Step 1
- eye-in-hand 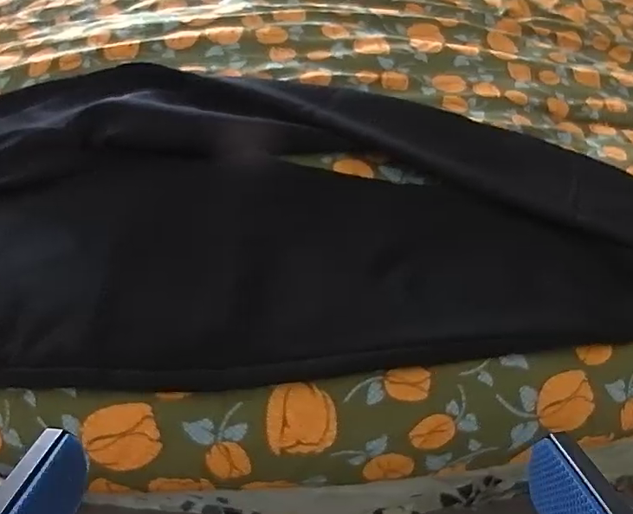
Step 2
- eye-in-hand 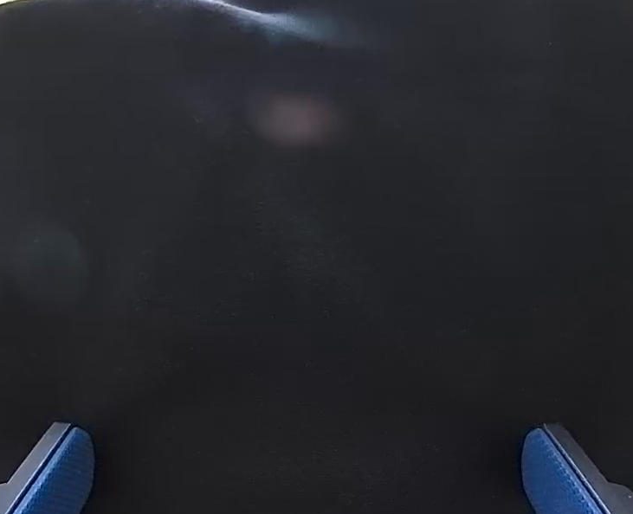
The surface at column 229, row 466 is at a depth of 94 millimetres.
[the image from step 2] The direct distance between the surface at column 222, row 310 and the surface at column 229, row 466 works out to 33 millimetres.
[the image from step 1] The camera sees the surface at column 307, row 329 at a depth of 364 millimetres.
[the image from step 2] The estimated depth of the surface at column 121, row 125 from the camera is 145 millimetres.
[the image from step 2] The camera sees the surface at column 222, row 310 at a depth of 112 millimetres.
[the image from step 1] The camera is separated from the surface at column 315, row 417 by 337 millimetres.
